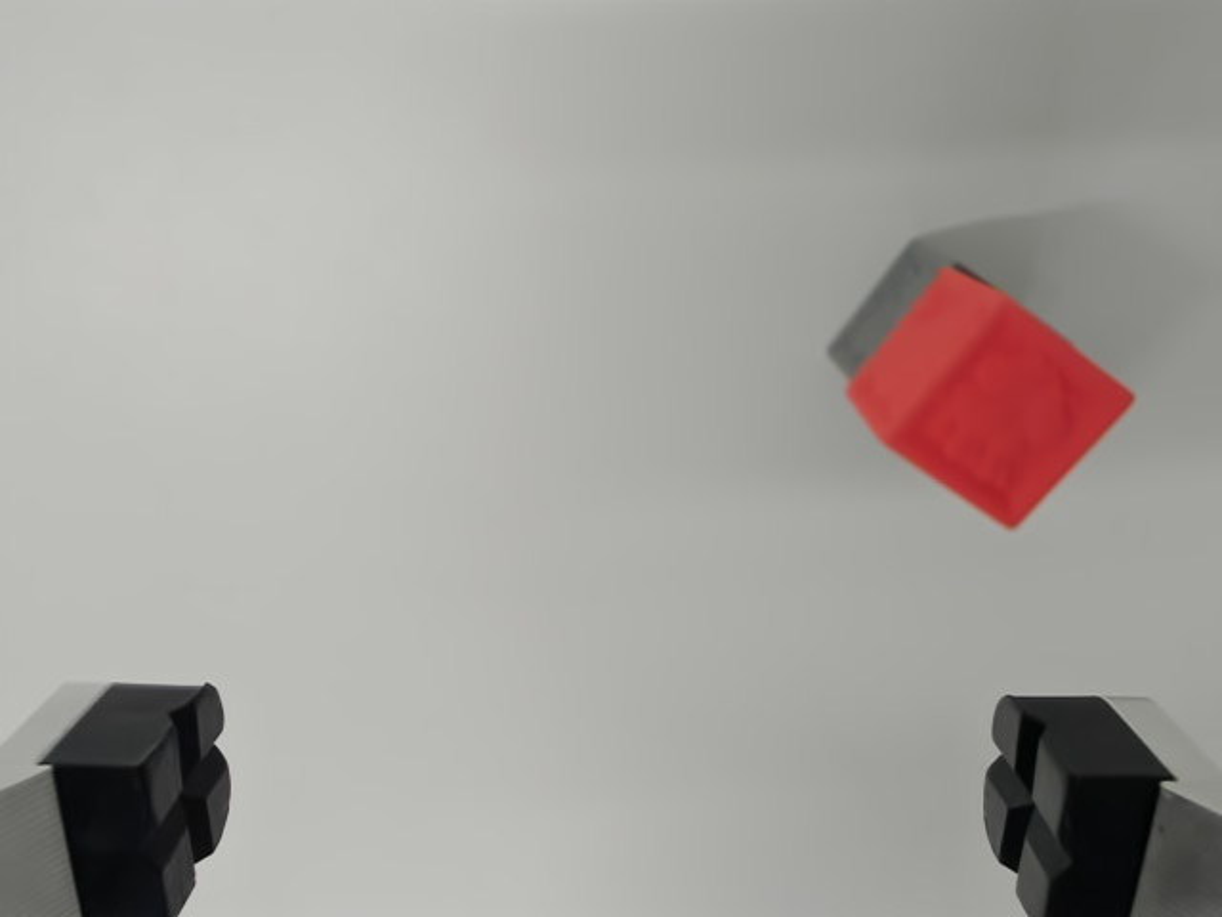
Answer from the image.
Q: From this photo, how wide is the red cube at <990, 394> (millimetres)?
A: 73 millimetres
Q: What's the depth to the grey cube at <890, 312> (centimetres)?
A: 36.5 centimetres
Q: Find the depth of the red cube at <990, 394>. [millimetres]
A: 293 millimetres
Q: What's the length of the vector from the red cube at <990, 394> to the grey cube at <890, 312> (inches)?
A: 3.2 inches
